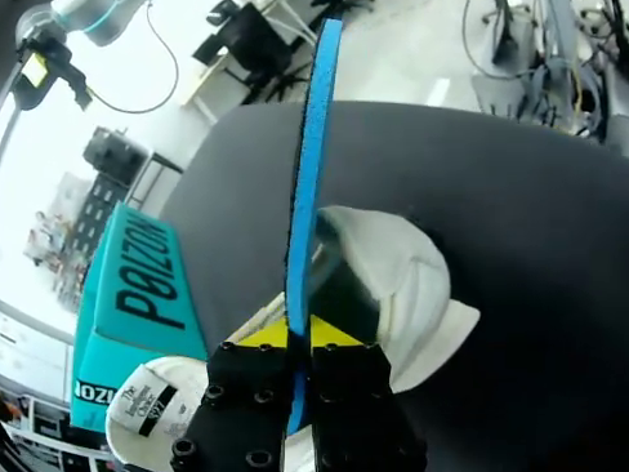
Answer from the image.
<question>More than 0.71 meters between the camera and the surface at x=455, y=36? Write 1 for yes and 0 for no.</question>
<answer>1</answer>
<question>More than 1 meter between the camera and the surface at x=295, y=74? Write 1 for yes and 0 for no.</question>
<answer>1</answer>
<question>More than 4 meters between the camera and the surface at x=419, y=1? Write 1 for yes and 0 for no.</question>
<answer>0</answer>
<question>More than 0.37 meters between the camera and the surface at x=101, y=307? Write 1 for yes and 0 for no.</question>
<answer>0</answer>
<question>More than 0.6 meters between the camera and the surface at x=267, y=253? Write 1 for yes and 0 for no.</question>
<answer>0</answer>
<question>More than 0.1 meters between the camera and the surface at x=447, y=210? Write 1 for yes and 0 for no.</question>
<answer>1</answer>
